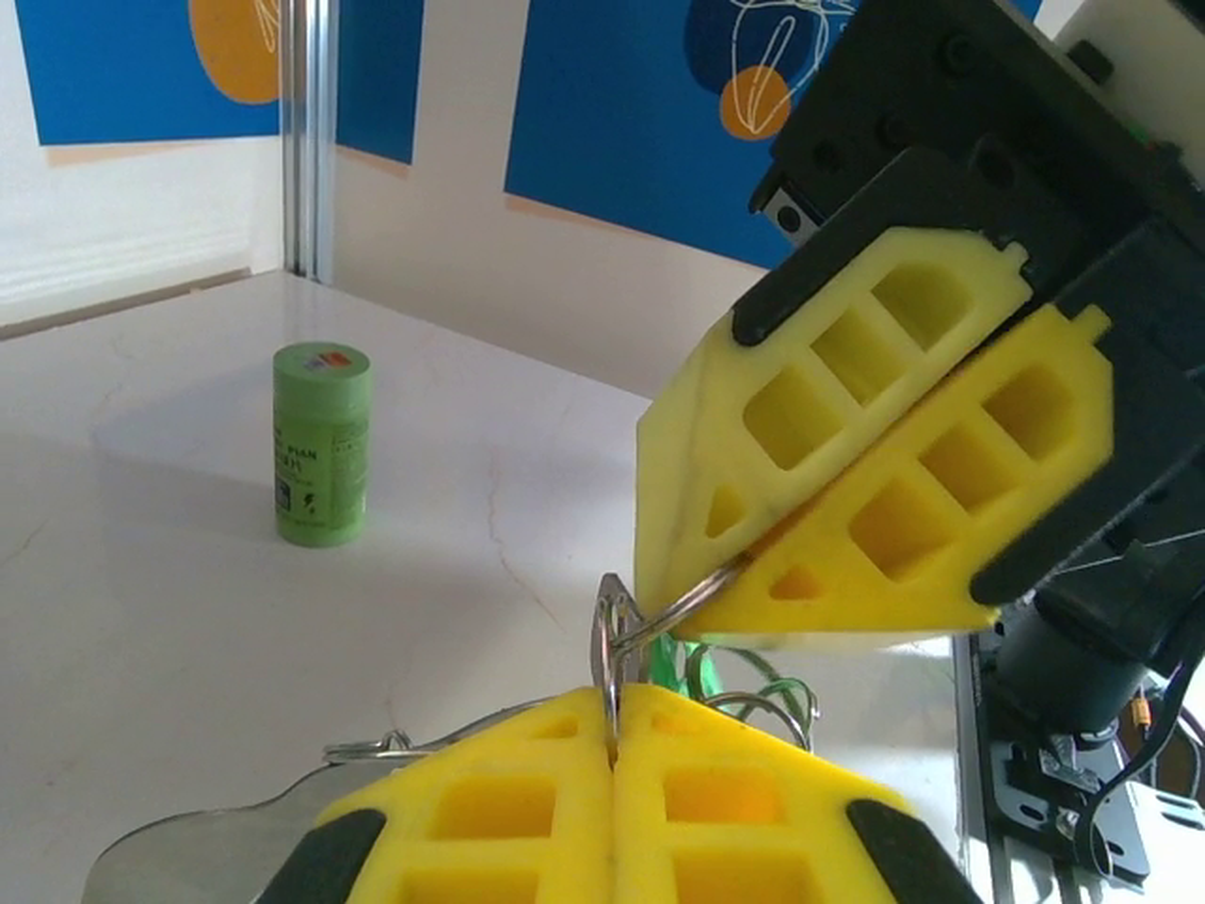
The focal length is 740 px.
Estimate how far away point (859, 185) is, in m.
0.13
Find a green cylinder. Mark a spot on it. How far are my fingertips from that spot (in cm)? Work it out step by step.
Where the fingertips would meet: pixel (616, 726), depth ≈ 9.4 cm
Green cylinder: pixel (321, 377), depth ≈ 37.5 cm
Forward = object depth - fingertip depth = 37.5 - 9.4 = 28.1 cm
Right of the fingertips ≈ -14.5 cm
Down from the fingertips ≈ -7.2 cm
Straight-line distance = √(forward² + right² + down²) = √(28.1² + (-14.5)² + (-7.2)²) = 32.4 cm
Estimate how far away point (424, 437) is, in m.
0.55
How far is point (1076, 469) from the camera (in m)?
0.09
